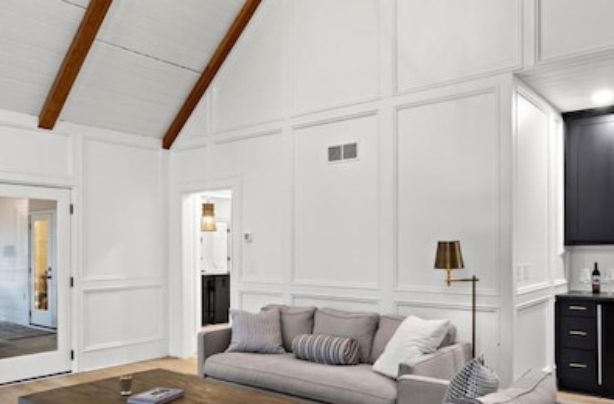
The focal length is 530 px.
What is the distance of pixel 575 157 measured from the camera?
520 cm

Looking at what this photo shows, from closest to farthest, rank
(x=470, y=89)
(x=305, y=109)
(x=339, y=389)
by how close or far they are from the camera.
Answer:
1. (x=339, y=389)
2. (x=470, y=89)
3. (x=305, y=109)

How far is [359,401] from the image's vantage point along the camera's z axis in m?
3.50

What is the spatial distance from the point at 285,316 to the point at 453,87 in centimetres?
251

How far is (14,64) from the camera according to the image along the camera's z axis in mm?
5447

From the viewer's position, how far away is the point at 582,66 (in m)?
4.00

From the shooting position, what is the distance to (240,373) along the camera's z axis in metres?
4.28

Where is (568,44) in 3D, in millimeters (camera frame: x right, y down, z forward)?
(1962, -1177, 3940)

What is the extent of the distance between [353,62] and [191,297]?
141 inches

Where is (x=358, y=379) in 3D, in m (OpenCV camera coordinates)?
(0.36, 1.26, 3.63)

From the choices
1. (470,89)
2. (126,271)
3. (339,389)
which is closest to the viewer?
(339,389)

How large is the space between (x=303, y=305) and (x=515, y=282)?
7.19 feet

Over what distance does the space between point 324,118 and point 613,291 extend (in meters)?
3.38

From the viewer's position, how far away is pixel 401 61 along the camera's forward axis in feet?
16.0

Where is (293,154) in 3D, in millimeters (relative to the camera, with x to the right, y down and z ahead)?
(-131, -480, 5620)

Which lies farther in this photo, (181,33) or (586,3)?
(181,33)

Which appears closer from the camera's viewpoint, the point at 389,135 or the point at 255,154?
the point at 389,135

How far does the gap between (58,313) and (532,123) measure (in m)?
5.26

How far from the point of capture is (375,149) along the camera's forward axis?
16.3 ft

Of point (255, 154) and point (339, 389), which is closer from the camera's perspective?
point (339, 389)

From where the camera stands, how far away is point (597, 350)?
180 inches

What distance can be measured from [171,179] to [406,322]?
407 cm

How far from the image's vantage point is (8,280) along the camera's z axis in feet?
18.7
